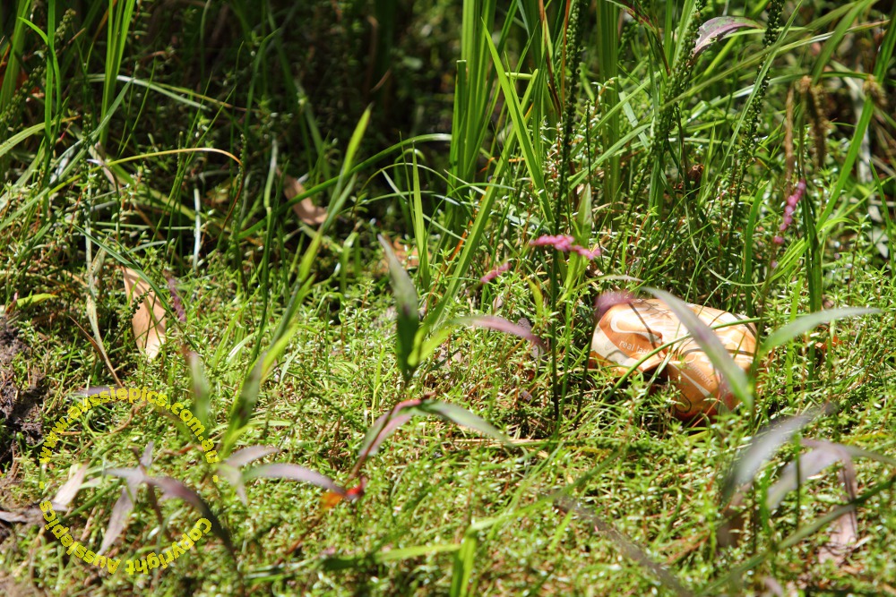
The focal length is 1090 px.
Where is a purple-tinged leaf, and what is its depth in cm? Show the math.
Location: (404, 311)
Edges: (381, 234), (409, 378)
Span in pixels = sqrt((409 - 381)**2 + (378 - 234)**2) = 147 px
Actual span ~ 8.3 cm
Distance from the camera = focal length * actual span / span in pixels = 1090 * 8.3 / 147 = 61.5 cm
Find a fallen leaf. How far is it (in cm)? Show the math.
Location: (145, 314)
Edges: (133, 269), (156, 355)
Span in pixels = sqrt((156 - 133)**2 + (355 - 269)**2) = 89 px
Actual span ~ 6.9 cm
Distance from the camera = focal length * actual span / span in pixels = 1090 * 6.9 / 89 = 84.5 cm
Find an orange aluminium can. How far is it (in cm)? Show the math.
Location: (679, 357)
Edges: (595, 327), (747, 370)
Span in pixels = sqrt((747 - 595)**2 + (370 - 327)**2) = 158 px
Actual span ~ 11.0 cm
Distance from the camera = focal length * actual span / span in pixels = 1090 * 11.0 / 158 = 75.9 cm
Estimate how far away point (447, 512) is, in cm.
66.8
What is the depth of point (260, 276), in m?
0.919
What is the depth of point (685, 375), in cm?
73.1
